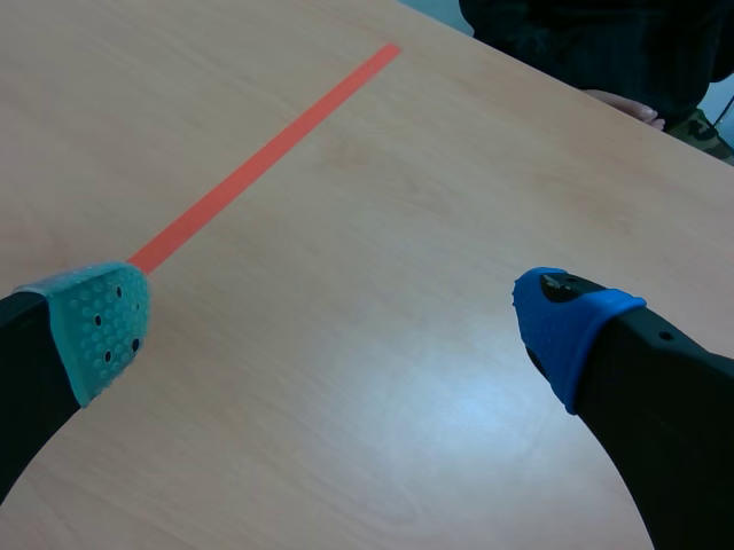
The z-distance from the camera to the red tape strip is 338 mm.
